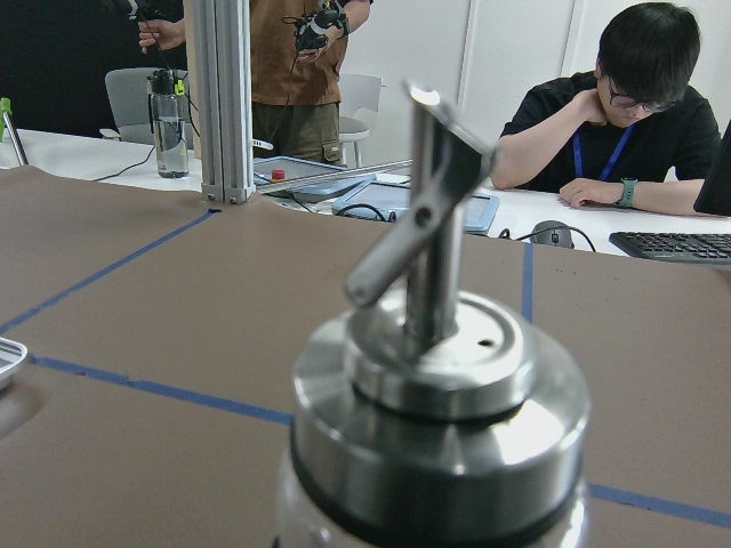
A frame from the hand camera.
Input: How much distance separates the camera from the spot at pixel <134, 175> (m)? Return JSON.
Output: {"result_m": 1.22}
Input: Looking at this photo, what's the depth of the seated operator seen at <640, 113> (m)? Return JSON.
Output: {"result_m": 1.06}
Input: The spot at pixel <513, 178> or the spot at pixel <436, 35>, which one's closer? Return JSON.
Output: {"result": "spot at pixel <513, 178>"}
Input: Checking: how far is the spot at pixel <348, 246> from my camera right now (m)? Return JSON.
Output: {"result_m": 0.61}
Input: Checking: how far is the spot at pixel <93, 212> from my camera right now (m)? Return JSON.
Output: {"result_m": 0.66}
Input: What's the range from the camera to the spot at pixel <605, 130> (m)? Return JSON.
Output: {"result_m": 1.22}
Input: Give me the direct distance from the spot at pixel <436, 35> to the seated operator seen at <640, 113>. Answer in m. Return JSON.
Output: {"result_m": 1.47}
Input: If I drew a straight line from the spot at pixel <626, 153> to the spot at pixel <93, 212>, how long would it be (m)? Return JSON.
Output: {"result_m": 1.11}
